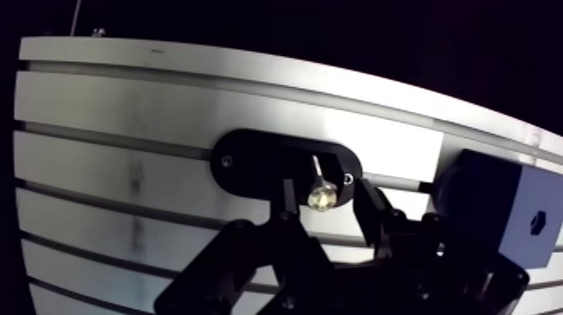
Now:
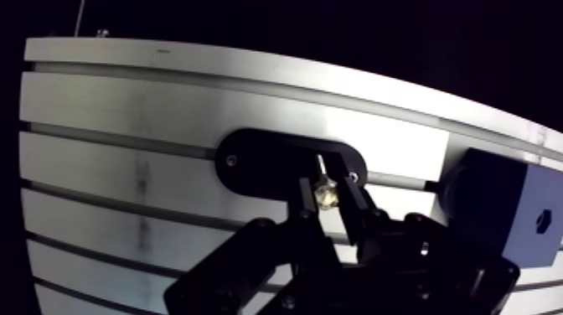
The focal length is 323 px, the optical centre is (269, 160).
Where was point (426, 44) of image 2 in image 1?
[421, 45]
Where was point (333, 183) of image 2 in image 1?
[329, 185]
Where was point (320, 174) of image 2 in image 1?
[315, 176]
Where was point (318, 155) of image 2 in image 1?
[314, 156]
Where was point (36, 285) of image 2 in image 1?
[31, 285]
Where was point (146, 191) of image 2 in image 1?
[139, 191]
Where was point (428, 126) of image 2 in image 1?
[422, 127]
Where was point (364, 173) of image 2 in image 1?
[359, 175]
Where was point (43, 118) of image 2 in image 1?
[38, 117]
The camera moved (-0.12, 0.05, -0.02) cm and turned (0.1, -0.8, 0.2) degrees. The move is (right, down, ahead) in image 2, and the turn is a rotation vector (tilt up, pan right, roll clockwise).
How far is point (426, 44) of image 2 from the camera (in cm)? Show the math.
In image 1: (421, 45)
Lens distortion: too large to triangulate
Estimated depth ≈ 21.0 cm
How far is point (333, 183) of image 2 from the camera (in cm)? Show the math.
In image 1: (329, 185)
Lens distortion: small
With the camera's turn undone = (329, 185) rotated by (-0.1, 0.8, -0.2) degrees = (334, 185)
Parallax in y = 185 - 183 = 2 px, too small to triangulate
Estimated depth ≈ 17.6 cm
